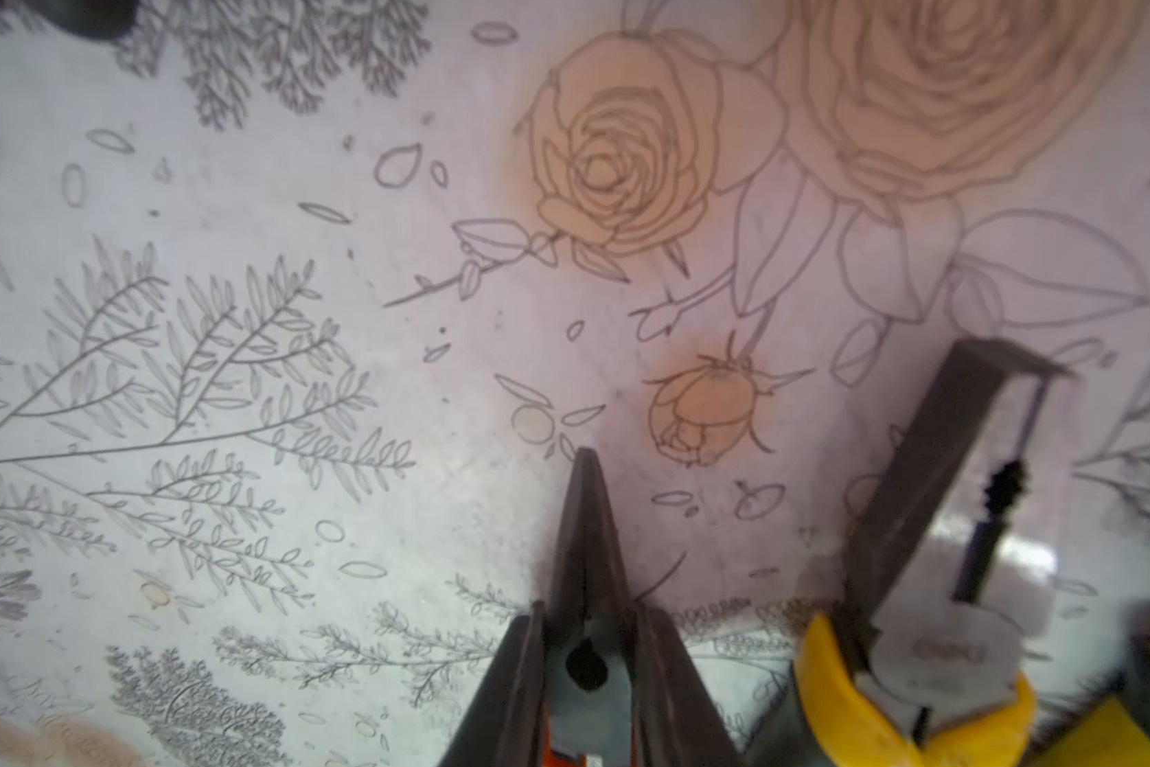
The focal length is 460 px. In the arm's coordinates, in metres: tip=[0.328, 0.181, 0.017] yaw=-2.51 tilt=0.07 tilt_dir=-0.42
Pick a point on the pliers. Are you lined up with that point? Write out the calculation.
Pliers: pixel (592, 686)
Where the gripper would land: (586, 643)
Gap right in the image ≈ 0.002 m
Gap up in the image ≈ -0.003 m
Image right, in the arm's axes = (cos(yaw), sin(yaw)) = (cos(-2.51), sin(-2.51)) = (-0.807, -0.590)
Image up, in the arm's axes = (-sin(yaw), cos(yaw)) = (0.590, -0.807)
Move = gap right × image right + gap up × image up = 0.002 × (-0.807, -0.590) + (-0.003) × (0.590, -0.807) = (-0.003, 0.001) m
Target = tip + move = (0.328, 0.181) + (-0.003, 0.001) = (0.325, 0.182) m
Length of the move = √((-0.003)² + 0.001²) = 0.003 m
Lined up (within 0.02 m)? 0.003 < 0.02, so yes
